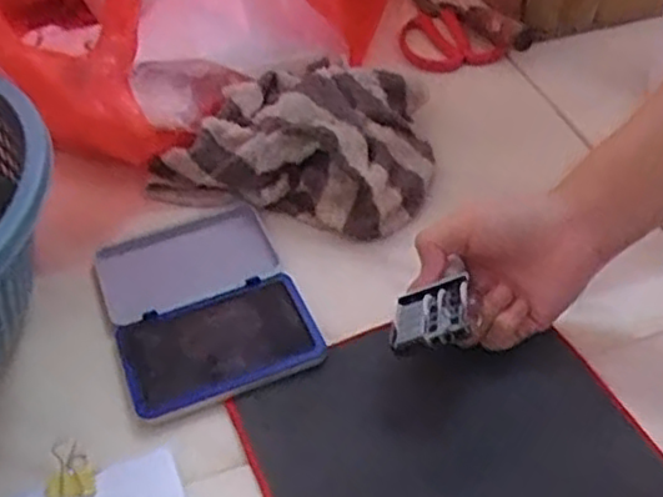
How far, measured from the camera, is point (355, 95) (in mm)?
639

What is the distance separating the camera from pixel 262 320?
21.30 inches

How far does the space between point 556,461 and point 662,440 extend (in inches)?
2.55

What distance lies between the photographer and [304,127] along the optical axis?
23.69 inches

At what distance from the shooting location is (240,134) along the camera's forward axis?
0.64 metres

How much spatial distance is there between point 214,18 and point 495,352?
0.42 metres

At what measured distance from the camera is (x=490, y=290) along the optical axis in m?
0.51

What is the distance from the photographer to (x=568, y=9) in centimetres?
75.6

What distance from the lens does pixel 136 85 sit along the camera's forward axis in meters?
0.65

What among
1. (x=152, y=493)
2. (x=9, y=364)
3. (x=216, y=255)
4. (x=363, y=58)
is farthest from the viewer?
(x=363, y=58)

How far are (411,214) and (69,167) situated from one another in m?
0.24

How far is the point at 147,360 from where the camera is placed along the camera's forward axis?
518mm

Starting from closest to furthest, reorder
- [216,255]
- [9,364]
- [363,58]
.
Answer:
[9,364]
[216,255]
[363,58]

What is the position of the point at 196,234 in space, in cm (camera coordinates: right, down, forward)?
(-10.1, -1.1, 61.6)

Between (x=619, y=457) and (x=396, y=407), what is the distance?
0.13m

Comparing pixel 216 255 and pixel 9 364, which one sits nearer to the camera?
pixel 9 364

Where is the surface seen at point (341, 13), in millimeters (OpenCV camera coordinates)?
(9, -216, 751)

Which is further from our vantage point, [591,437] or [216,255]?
[216,255]

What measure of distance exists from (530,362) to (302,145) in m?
0.23

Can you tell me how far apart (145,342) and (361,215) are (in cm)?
17.6

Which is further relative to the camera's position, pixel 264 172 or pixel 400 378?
pixel 264 172

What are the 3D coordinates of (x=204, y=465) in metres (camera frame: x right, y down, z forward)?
(-0.073, 0.125, 0.474)

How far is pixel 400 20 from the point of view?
83.5 cm
